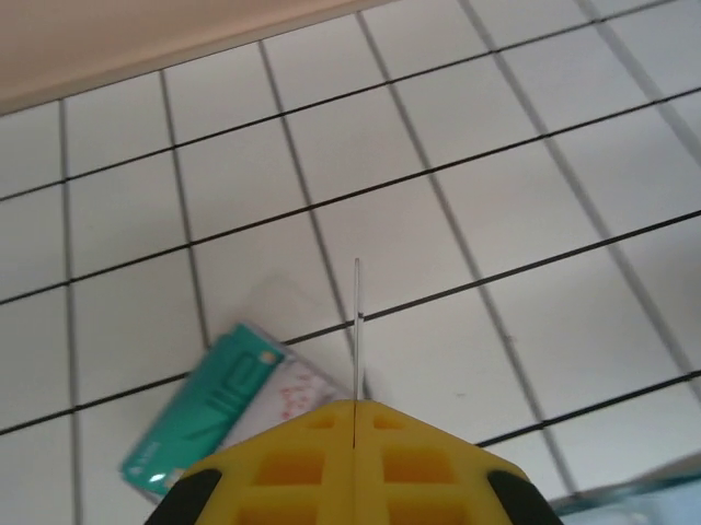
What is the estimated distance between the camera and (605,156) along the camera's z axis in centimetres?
33.7

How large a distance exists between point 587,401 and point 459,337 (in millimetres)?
88

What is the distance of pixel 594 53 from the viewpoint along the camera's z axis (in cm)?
37.8

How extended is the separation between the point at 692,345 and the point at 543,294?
0.315 feet

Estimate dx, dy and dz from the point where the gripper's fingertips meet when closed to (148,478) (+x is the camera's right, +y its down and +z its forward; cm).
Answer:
(-10.2, 7.3, 12.1)

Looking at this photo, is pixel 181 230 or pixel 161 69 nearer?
pixel 181 230

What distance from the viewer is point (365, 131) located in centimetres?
36.8

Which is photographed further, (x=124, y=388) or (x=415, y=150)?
(x=415, y=150)

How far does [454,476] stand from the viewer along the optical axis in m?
0.06

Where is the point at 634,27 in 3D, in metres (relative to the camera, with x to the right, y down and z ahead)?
(0.256, -0.213, 0.384)

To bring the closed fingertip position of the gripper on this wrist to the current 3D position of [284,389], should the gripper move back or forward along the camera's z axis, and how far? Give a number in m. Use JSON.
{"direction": "forward", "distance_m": 0.143}

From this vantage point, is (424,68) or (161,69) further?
(161,69)

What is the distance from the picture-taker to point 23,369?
0.31 m

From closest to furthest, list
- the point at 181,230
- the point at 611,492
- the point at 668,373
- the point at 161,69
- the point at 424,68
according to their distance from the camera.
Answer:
the point at 611,492 → the point at 668,373 → the point at 181,230 → the point at 424,68 → the point at 161,69

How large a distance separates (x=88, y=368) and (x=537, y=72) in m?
0.43

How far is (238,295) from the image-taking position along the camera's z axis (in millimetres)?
321

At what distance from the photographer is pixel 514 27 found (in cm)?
39.7

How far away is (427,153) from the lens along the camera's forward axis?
35.3 cm

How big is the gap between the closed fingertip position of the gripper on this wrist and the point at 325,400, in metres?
0.15

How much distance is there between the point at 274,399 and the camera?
234 millimetres

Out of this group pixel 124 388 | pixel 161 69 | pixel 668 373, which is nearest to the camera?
pixel 668 373

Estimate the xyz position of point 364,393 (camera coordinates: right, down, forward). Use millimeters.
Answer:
(10, 85, 287)

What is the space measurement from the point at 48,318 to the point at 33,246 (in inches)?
2.73

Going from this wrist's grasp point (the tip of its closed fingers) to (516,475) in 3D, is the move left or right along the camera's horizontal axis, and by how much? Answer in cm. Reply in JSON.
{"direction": "right", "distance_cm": 2.3}

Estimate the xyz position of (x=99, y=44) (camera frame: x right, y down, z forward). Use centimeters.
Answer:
(-24.1, -21.3, 41.4)

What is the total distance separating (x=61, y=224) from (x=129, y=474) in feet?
0.79

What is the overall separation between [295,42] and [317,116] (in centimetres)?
9.6
